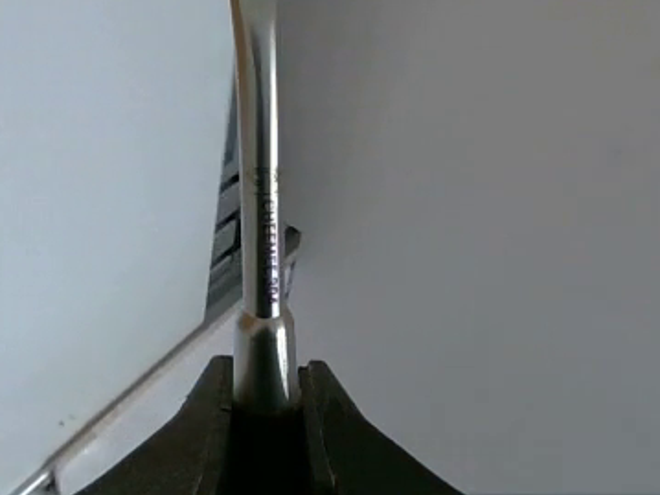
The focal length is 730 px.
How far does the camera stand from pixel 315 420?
10.6 cm

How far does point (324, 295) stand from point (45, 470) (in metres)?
0.194

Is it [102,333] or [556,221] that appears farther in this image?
[556,221]

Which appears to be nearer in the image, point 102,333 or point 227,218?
point 102,333

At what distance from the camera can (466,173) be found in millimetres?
356

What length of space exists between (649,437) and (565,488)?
0.251ft

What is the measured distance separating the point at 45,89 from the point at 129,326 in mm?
149

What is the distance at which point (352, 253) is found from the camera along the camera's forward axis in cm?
42.1

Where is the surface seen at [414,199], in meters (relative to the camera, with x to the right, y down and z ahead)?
(0.043, -0.025, 0.378)

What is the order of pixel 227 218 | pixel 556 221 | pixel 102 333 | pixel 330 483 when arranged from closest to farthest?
pixel 330 483, pixel 102 333, pixel 556 221, pixel 227 218

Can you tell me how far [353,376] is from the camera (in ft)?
1.592

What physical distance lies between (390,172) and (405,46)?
69 millimetres

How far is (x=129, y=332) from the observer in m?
0.334

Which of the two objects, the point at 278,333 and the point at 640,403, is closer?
the point at 278,333

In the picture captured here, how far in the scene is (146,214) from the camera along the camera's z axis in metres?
0.294

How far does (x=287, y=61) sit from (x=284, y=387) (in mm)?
269

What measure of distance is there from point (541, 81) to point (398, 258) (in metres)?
0.133

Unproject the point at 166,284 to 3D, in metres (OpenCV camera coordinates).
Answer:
(-0.078, 0.018, 0.341)

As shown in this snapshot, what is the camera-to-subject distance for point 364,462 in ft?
0.292

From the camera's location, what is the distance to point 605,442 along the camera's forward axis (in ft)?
1.402

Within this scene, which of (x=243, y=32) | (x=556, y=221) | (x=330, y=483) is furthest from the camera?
(x=556, y=221)

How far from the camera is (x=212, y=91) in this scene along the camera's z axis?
290 mm

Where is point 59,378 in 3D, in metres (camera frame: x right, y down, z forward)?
(-0.116, 0.056, 0.301)
